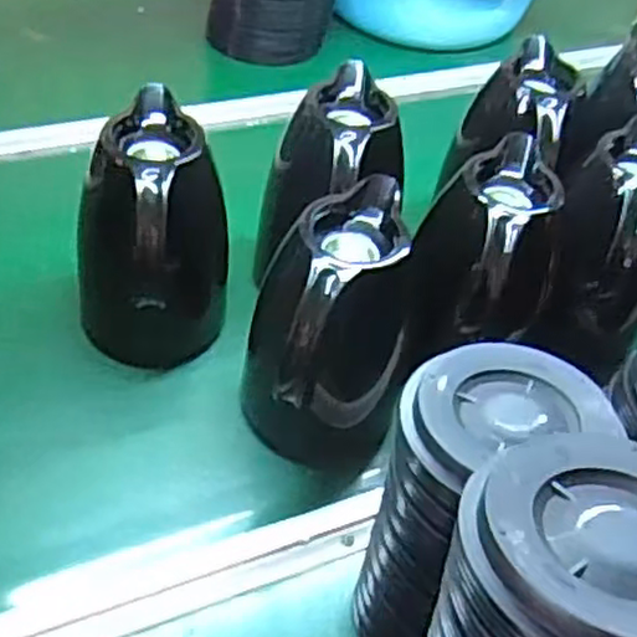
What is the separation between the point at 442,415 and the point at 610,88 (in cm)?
54.0

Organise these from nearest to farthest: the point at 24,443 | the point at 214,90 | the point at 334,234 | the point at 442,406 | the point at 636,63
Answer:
1. the point at 442,406
2. the point at 334,234
3. the point at 24,443
4. the point at 636,63
5. the point at 214,90

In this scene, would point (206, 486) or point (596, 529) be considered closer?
point (596, 529)

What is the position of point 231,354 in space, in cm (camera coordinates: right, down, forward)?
(-7.8, 3.2, 75.9)

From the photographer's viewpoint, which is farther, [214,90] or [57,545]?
[214,90]

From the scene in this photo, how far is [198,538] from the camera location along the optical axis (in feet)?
2.144

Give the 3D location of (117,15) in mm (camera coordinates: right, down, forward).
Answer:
(-277, -417, 1156)

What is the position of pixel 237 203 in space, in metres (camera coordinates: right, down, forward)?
(-0.103, -0.147, 1.080)

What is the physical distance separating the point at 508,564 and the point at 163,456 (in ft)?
1.383

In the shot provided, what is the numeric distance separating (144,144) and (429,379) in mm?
313

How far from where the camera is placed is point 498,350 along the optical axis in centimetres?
50.3

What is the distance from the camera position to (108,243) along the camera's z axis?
66.5cm

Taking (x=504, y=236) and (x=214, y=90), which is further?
(x=214, y=90)

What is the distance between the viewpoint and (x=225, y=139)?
41.57 inches

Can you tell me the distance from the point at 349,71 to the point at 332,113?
0.052 metres

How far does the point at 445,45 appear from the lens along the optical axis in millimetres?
1237

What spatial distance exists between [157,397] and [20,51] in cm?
63.9

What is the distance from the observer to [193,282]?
712 mm

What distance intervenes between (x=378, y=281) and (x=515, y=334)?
6.41 inches

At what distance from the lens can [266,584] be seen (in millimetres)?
611

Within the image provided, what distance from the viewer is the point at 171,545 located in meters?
0.647

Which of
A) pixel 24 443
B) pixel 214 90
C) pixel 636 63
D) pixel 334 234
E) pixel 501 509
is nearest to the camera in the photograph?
pixel 501 509

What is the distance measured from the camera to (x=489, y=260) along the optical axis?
623 mm
